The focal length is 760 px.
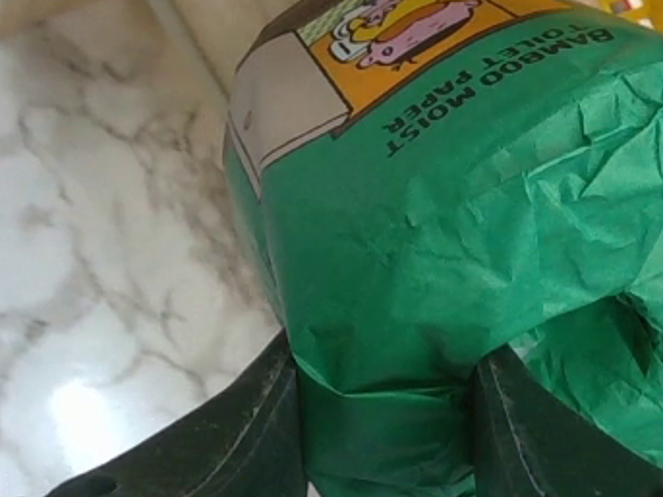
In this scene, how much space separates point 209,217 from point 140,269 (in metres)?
0.053

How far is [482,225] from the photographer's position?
109 millimetres

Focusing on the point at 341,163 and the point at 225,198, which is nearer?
the point at 341,163

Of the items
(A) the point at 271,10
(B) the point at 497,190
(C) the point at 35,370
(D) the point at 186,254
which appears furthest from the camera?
(D) the point at 186,254

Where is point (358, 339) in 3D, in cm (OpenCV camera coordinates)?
(0.4, 1.4, 11.5)

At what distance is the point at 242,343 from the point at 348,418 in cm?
36.6

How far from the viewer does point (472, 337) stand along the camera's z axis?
116mm

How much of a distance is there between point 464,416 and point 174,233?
0.363m

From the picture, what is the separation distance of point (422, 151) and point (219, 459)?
5.6 centimetres

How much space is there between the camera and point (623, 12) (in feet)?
1.236

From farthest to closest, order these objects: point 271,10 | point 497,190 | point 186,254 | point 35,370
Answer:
1. point 186,254
2. point 35,370
3. point 271,10
4. point 497,190

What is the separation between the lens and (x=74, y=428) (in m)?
0.430

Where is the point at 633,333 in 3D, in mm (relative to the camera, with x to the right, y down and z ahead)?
(60, 17, 145)

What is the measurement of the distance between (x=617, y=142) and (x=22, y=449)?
38.8 cm

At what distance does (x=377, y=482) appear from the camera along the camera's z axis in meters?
0.127

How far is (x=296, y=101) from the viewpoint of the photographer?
15.1 centimetres

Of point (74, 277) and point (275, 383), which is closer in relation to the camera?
point (275, 383)

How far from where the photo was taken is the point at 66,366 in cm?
43.1

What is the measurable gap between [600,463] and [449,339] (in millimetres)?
41

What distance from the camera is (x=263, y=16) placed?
0.874ft

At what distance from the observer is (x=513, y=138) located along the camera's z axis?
107 mm

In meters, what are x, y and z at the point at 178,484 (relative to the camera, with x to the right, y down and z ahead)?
(-0.015, 0.023, 0.076)

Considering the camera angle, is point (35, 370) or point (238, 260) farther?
point (238, 260)
